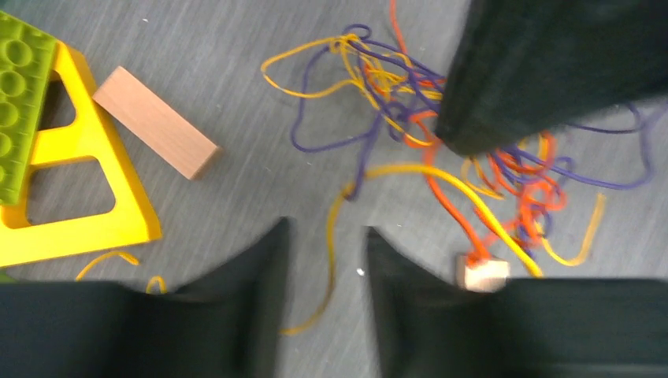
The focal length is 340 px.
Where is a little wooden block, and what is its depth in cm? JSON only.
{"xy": [124, 96], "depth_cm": 19.5}
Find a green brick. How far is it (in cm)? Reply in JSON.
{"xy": [26, 43], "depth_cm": 17.7}
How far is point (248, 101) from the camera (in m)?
0.207
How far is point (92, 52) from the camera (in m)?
0.208
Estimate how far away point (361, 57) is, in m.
0.207
